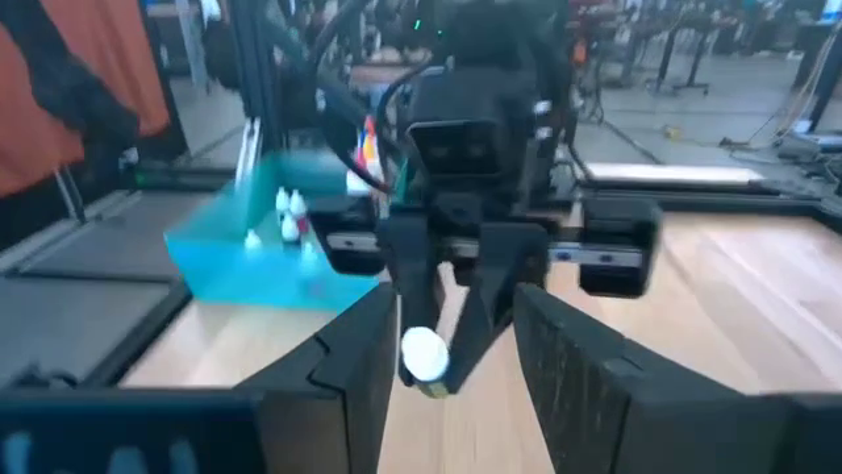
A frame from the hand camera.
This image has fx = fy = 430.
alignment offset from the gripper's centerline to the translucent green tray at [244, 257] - Left: 0.157 metres / down: 0.087 metres.
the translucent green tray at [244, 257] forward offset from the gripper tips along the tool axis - 0.231 metres.
